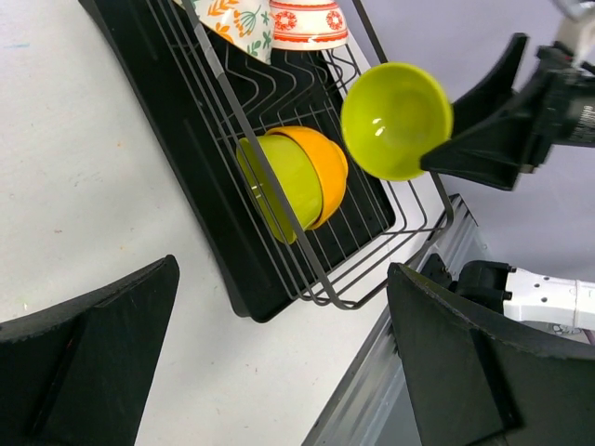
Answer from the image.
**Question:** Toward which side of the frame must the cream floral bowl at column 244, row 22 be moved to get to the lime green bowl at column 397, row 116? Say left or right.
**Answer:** right

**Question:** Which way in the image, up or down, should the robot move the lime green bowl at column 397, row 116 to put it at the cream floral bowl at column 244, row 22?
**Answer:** up

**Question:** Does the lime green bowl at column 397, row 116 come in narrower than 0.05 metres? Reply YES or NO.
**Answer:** NO

